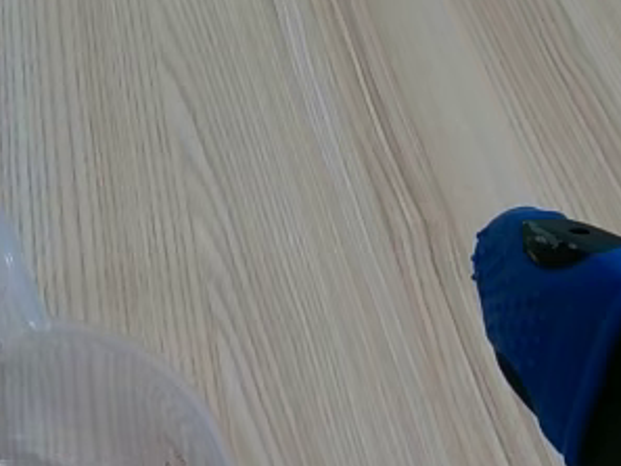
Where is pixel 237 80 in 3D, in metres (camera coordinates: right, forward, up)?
(-0.034, 0.371, 0.070)

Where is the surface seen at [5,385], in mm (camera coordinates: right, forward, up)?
(-77, 200, -39)

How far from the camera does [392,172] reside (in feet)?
1.23

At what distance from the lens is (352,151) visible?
372mm

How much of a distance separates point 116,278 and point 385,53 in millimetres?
192

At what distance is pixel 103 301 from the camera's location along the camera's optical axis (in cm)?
29.1

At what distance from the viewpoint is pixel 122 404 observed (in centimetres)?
20.6

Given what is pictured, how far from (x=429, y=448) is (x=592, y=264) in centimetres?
22.6

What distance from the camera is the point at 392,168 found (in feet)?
1.23

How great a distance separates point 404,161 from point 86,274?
0.16 metres

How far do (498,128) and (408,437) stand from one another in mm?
175

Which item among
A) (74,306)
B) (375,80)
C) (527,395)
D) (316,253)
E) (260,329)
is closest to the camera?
(527,395)

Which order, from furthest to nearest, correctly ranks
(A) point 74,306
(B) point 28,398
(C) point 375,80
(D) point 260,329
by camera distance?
(C) point 375,80, (D) point 260,329, (A) point 74,306, (B) point 28,398

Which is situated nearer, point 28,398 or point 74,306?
point 28,398

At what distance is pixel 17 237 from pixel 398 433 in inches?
6.18

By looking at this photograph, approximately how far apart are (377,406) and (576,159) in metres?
0.18

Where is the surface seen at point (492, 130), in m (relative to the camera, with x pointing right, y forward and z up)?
(0.088, 0.411, 0.050)

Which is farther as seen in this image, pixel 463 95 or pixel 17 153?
pixel 463 95

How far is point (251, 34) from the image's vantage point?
39.0 cm

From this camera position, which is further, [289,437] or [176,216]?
[176,216]

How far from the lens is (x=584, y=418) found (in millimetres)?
98

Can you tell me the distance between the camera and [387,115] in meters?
0.39

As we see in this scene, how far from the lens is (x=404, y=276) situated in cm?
34.5
